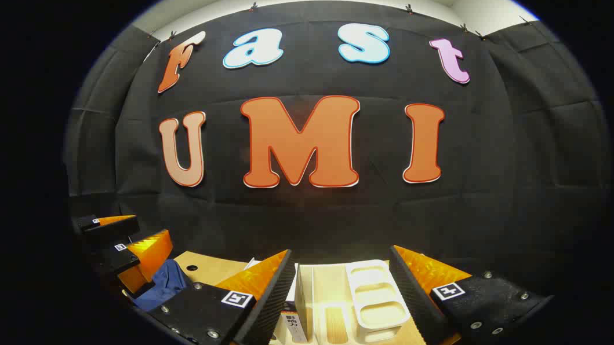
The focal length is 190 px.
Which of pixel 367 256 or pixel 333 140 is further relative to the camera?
pixel 367 256

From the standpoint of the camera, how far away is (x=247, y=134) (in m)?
0.57

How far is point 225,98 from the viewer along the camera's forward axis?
1.871ft

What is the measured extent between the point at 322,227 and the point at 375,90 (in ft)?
1.85

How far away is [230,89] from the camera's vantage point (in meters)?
0.57

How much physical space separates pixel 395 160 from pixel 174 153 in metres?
0.82

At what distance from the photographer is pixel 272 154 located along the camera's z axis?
566 millimetres

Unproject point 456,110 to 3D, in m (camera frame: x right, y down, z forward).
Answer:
(0.577, -0.280, 0.521)

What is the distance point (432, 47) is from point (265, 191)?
1.00 meters

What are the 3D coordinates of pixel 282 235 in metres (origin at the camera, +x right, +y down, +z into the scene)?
(-0.096, 0.259, 0.639)

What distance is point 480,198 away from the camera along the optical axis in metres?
0.55

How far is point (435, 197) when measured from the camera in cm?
57.1

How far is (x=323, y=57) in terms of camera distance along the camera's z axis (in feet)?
1.83

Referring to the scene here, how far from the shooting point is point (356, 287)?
32.6 cm

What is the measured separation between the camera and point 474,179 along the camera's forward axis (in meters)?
0.54

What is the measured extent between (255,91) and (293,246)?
63.7cm

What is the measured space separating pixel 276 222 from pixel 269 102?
451mm

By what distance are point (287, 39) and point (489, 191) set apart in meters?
1.17

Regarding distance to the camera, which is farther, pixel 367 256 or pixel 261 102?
pixel 367 256

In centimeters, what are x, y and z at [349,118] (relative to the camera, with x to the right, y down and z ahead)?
(12.7, -18.7, 53.5)
